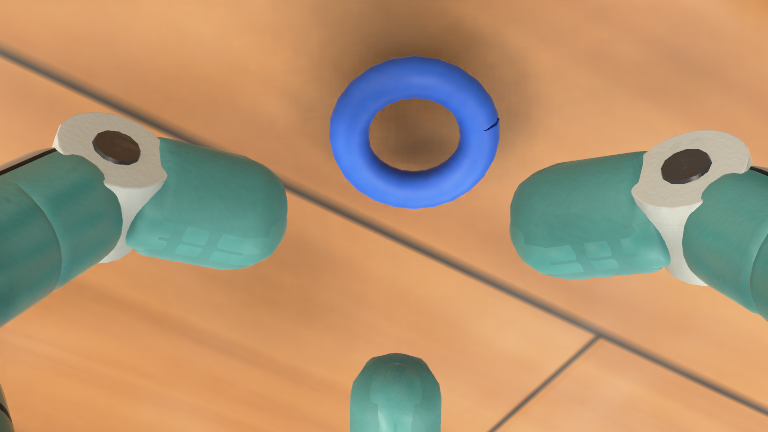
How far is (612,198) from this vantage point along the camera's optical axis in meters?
0.087

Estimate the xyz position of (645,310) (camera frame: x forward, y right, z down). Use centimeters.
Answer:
(16.5, 6.0, 2.2)

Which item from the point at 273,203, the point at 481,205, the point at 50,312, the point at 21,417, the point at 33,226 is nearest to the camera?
the point at 33,226

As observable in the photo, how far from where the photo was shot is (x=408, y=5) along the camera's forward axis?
0.402 ft

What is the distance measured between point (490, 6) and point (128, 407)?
5.49 inches

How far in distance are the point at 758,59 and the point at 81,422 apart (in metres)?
0.183

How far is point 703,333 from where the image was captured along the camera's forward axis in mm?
169

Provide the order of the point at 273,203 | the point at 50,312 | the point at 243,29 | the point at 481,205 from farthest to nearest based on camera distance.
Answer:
1. the point at 50,312
2. the point at 481,205
3. the point at 243,29
4. the point at 273,203

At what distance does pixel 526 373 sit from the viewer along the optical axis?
179mm

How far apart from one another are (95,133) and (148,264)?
78 mm

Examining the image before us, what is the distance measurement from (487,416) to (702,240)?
0.122 meters

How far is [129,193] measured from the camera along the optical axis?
3.29 inches

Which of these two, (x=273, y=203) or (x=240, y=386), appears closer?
(x=273, y=203)

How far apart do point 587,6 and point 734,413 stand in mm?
121

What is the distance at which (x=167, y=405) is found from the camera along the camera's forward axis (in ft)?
0.623

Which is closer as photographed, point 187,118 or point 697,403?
point 187,118

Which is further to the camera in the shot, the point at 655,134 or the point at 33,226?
the point at 655,134

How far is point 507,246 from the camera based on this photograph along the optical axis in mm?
154

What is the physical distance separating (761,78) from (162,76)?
10.8 centimetres

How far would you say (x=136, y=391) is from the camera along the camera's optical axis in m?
0.187

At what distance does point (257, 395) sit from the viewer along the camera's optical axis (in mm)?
186

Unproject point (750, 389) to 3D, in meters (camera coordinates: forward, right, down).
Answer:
(0.180, 0.092, 0.043)

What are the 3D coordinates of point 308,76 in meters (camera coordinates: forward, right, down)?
(0.131, -0.014, -0.025)
